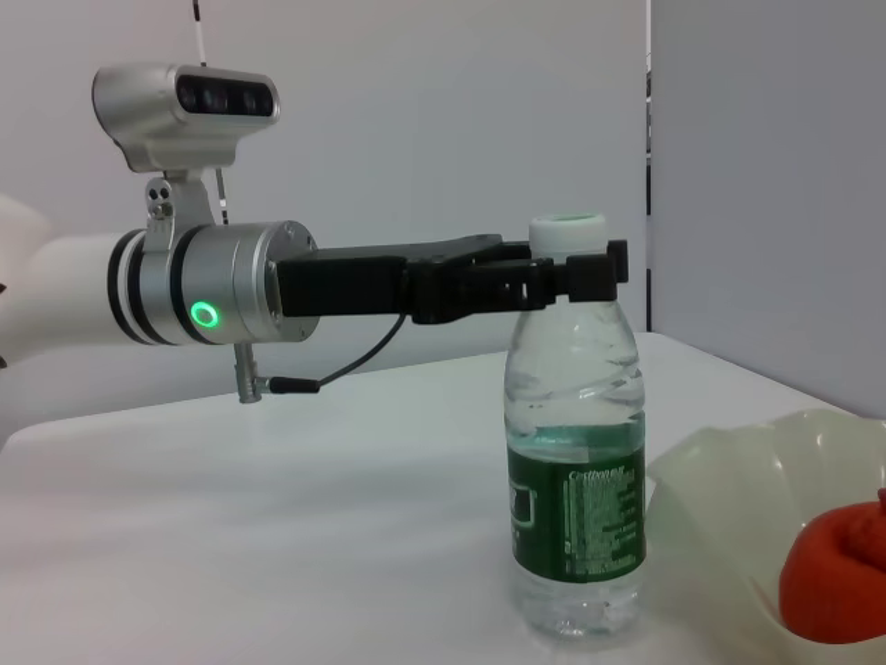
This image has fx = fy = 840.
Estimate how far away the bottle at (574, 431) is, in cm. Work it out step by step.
Real span: about 14.1 cm
Edge pixels: (574, 304), (574, 636)
Span in pixels = 636 - 304 = 332 px
Distance from the camera = focal length * real span / span in pixels = 840 * 14.1 / 332 = 35.7 cm
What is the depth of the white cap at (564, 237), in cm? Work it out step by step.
Real span: about 3.0 cm
Edge pixels: (529, 237), (607, 237)
Span in pixels = 607 - 529 = 78 px
Distance from the camera = focal length * real span / span in pixels = 840 * 3.0 / 78 = 32.3 cm
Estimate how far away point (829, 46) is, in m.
0.578
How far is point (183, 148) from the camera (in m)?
0.368
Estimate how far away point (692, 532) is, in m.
0.383
